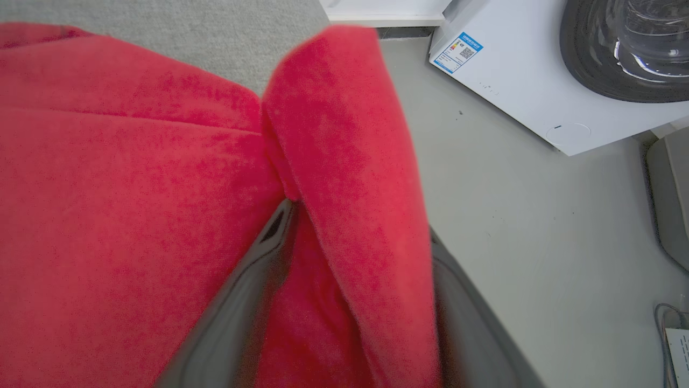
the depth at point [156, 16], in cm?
12.9 centimeters
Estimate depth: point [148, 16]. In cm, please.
12.7 centimeters
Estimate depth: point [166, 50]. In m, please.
0.125 meters
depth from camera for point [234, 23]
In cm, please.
14.9 centimeters
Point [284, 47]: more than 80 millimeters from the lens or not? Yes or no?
yes
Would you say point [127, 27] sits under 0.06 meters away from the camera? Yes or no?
no
